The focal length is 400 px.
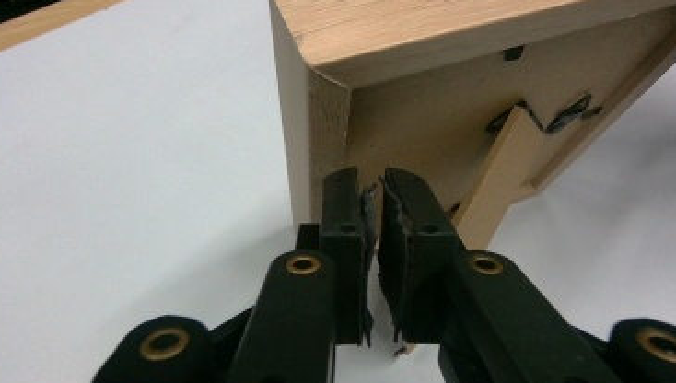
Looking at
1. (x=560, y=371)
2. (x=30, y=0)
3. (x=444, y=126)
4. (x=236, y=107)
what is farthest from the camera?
(x=30, y=0)

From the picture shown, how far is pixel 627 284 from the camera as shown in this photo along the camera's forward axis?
16.7 centimetres

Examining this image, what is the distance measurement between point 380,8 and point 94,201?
0.181 metres

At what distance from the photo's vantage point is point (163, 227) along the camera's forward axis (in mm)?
191

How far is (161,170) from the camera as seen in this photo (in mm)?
214

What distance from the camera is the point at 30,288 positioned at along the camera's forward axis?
172mm

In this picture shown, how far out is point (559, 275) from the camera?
171 mm

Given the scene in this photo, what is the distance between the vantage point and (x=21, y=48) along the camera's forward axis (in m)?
0.294

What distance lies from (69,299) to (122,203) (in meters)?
0.052

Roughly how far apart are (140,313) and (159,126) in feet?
0.386

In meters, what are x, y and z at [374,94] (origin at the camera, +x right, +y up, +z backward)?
(0.010, 0.026, -0.106)

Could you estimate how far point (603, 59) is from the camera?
13.0 centimetres

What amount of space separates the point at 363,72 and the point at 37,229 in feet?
0.629

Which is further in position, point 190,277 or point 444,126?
point 190,277

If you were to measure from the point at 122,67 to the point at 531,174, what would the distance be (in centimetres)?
26.8

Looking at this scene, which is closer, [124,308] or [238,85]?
[124,308]

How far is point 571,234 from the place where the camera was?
18.3cm

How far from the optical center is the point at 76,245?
0.185 metres

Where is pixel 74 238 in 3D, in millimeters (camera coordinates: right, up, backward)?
(-125, -22, -188)

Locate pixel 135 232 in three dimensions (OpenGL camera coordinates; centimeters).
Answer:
(-9.7, -2.0, -18.9)

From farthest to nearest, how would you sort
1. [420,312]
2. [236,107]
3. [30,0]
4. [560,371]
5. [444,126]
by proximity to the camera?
1. [30,0]
2. [236,107]
3. [444,126]
4. [420,312]
5. [560,371]

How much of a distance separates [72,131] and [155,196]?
0.271ft
